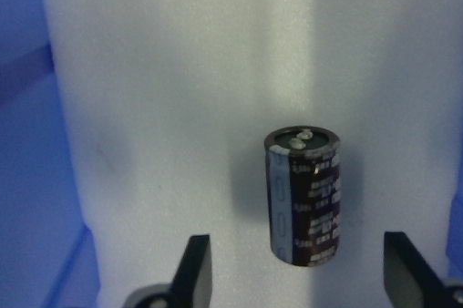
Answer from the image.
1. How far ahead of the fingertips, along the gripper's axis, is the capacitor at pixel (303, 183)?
15 mm.
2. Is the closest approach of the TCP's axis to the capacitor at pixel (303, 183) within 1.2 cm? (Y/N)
N.
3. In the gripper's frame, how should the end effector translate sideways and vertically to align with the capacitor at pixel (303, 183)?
Right: 4 mm, up: 22 mm.
